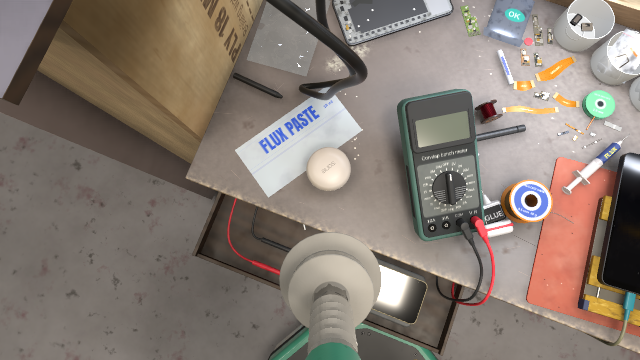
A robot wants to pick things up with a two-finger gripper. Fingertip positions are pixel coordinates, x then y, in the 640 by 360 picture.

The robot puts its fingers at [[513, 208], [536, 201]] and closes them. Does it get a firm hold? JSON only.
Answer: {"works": false, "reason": "too_narrow"}

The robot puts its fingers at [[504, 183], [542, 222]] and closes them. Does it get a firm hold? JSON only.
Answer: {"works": true}

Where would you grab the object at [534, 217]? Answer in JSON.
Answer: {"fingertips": [[514, 175], [532, 230]]}

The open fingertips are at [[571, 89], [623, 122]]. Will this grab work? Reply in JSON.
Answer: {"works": true}

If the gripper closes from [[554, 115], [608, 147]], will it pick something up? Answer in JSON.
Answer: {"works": false, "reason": "misses"}

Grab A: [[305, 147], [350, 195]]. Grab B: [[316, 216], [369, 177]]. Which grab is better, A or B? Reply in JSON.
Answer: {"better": "A", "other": "slips"}

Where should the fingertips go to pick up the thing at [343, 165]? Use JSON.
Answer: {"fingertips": [[299, 171], [357, 169]]}

